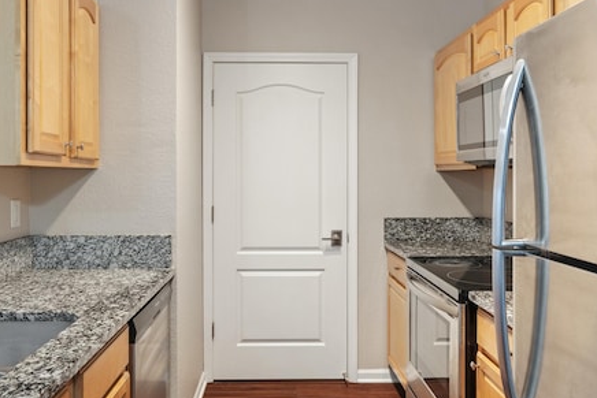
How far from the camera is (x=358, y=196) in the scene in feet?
11.5

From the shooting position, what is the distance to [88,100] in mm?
2267

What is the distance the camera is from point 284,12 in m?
3.45

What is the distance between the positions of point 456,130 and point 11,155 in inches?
85.3

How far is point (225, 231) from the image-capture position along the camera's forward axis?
137 inches

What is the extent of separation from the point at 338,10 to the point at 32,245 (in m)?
2.26

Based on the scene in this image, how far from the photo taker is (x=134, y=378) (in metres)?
1.82

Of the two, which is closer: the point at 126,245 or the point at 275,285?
the point at 126,245

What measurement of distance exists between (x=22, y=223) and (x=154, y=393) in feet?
3.11

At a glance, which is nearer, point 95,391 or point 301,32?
point 95,391

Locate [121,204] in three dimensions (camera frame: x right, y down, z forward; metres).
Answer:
(-0.79, 0.02, 2.43)

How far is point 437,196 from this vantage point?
3.51m

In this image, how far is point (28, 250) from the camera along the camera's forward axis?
2.39 metres

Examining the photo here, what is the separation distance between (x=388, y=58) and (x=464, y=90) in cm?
87

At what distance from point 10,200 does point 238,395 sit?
1767mm

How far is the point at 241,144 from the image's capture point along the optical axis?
11.4 ft

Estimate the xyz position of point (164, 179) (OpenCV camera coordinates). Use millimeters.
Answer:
(-596, -86, 2440)

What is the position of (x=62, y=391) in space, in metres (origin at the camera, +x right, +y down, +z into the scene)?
(-0.54, 0.44, 1.24)

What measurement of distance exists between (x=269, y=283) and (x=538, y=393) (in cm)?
254

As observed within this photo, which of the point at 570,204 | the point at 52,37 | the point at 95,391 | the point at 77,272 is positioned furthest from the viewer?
the point at 77,272

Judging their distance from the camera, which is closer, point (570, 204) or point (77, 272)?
point (570, 204)

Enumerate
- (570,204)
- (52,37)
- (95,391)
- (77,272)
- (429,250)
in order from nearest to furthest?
(570,204)
(95,391)
(52,37)
(77,272)
(429,250)

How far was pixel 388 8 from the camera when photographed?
348 cm
